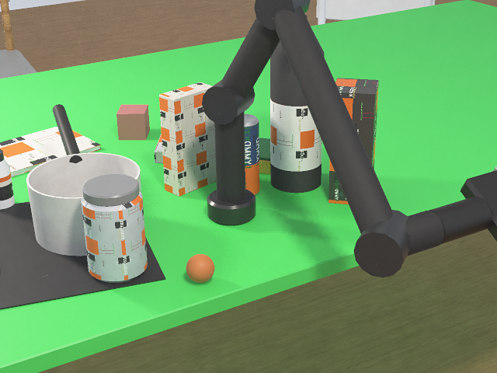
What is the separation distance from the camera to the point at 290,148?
1.425m

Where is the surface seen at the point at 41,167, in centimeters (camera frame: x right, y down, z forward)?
(-32.2, -3.0, 133.7)

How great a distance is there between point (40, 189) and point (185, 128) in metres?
0.252

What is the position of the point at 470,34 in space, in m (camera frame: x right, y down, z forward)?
(0.610, -0.418, 2.364)

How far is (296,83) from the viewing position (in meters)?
1.376

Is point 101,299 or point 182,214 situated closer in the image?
point 101,299

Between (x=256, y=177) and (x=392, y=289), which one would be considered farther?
(x=392, y=289)

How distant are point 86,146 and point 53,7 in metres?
4.343

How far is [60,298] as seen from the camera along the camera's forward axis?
1165 millimetres

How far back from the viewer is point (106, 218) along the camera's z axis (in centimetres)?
114.6

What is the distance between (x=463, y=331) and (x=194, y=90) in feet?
3.920

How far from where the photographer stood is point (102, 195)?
114.1 centimetres

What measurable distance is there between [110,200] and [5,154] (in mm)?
548

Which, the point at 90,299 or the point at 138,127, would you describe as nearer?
the point at 90,299

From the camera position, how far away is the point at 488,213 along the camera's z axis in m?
1.066

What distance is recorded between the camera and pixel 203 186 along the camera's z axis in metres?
1.484

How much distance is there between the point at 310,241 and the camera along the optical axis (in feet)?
4.271
